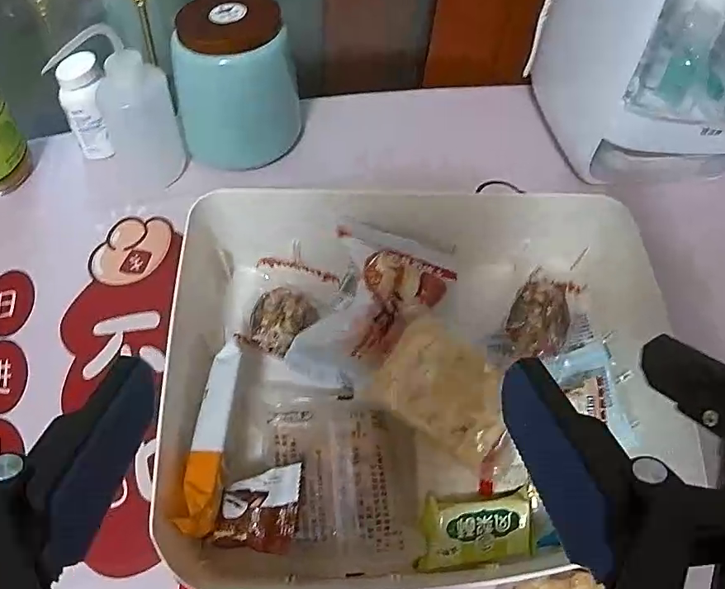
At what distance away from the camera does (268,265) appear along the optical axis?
0.381m

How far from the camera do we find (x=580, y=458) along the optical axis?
0.082 metres

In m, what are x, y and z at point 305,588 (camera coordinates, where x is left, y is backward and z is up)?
(0.026, -0.232, -0.154)

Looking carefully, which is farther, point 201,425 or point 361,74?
point 361,74

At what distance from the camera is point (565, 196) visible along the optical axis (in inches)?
13.47

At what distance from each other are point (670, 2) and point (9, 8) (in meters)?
0.596

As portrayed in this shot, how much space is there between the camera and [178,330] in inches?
11.04

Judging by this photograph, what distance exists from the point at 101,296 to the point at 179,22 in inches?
9.05

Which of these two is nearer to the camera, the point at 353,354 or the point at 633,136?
the point at 353,354

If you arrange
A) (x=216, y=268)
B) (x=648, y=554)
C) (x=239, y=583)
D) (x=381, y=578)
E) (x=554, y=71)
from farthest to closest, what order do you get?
(x=554, y=71) → (x=216, y=268) → (x=381, y=578) → (x=239, y=583) → (x=648, y=554)

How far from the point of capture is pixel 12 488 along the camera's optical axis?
2.56 inches

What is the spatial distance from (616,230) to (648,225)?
139mm

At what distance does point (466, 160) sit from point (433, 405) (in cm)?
27.1

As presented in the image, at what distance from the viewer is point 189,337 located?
29.6cm

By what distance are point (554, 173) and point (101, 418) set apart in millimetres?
478

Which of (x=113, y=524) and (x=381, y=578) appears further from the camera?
(x=113, y=524)

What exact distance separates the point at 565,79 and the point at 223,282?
0.362m

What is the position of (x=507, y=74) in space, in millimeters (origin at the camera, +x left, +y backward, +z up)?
(-178, -549, 256)

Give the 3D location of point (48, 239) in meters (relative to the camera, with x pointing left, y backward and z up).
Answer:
(0.280, -0.390, 0.042)

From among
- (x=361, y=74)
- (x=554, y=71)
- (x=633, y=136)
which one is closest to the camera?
(x=633, y=136)

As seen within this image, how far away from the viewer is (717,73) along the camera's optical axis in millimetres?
359

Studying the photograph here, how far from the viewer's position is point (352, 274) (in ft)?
1.159

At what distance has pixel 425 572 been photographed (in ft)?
0.917
